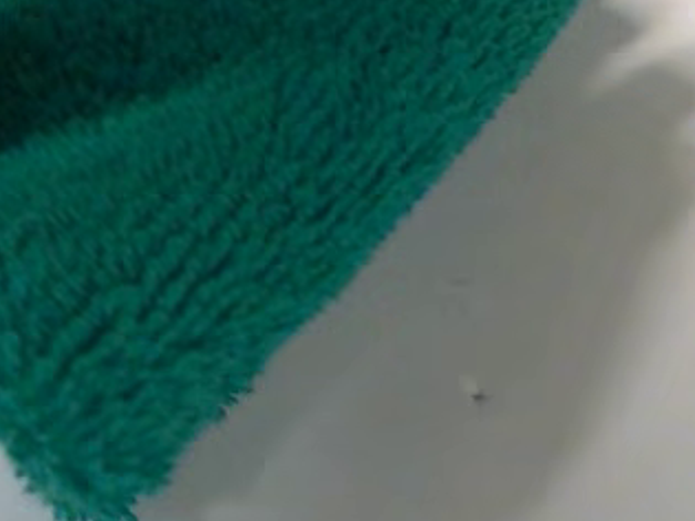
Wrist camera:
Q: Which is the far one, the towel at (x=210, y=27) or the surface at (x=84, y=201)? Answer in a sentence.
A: In terms of distance to the camera, between the towel at (x=210, y=27) and the surface at (x=84, y=201) the larger belongs to the towel at (x=210, y=27).
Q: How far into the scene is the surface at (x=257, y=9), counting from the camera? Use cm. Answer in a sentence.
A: Seen from the camera, the surface at (x=257, y=9) lies at a depth of 14.7 centimeters.
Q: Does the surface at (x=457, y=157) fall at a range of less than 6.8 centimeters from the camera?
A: No
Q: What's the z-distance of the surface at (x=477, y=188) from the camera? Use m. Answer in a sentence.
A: Along the camera's viewing axis, the surface at (x=477, y=188) is 0.146 meters out.
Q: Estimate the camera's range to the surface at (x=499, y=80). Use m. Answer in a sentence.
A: From the lens, the surface at (x=499, y=80) is about 0.158 meters away.
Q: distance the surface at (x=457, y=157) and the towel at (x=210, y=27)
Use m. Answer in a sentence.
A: The vector from the surface at (x=457, y=157) to the towel at (x=210, y=27) has a length of 0.047 meters.
